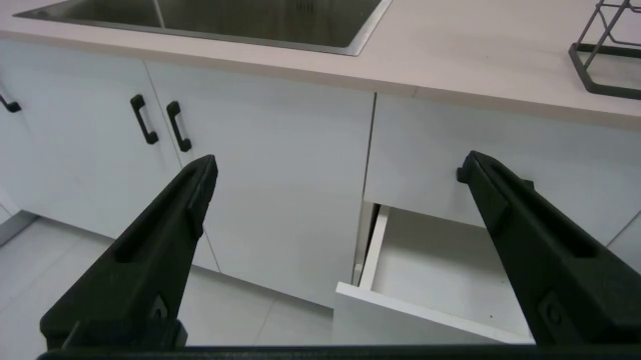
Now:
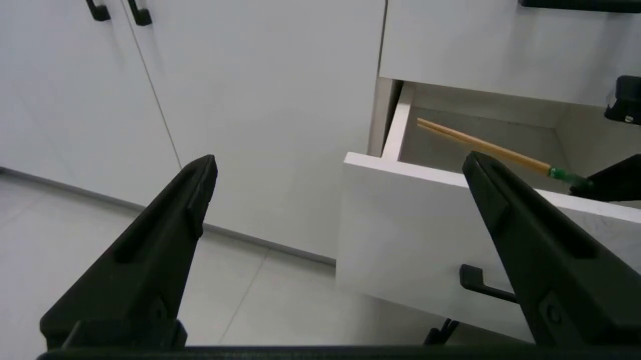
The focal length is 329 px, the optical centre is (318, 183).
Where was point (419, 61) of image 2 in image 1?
[393, 194]
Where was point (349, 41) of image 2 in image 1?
[342, 177]
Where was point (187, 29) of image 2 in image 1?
[219, 154]
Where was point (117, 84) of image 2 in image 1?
[158, 178]
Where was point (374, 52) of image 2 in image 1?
[360, 186]
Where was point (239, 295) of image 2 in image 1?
[253, 334]
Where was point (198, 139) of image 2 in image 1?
[223, 220]
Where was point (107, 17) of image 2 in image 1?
[156, 140]
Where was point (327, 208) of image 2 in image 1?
[325, 274]
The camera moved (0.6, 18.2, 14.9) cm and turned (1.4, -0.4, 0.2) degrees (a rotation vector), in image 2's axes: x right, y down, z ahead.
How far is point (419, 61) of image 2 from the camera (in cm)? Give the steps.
Same point in image 1: (393, 194)
Lens distortion: small
Corrected for the turn = (393, 194) rotated by (-1.4, 0.4, -0.2) degrees = (396, 202)
Disparity in y = 202 − 61 = 141 px
Pixels from centre = 202 − 183 = 19 px
Depth = (focal length × move down − pixels from centre × move ahead) ÷ disparity = (329 × 18.2 − 19 × 14.9) ÷ 141 = (5987.8 − 283.1) ÷ 141 = 5704.7 ÷ 141 = 40.5 cm
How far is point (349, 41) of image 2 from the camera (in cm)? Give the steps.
Same point in image 1: (342, 177)
Lens distortion: small
Corrected for the turn = (342, 177) rotated by (-1.4, 0.4, -0.2) degrees = (344, 185)
Disparity in y = 185 − 41 = 144 px
Pixels from centre = 185 − 183 = 2 px
Depth = (focal length × move down − pixels from centre × move ahead) ÷ disparity = (329 × 18.2 − 2 × 14.9) ÷ 144 = (5987.8 − 29.8) ÷ 144 = 5958 ÷ 144 = 41.4 cm
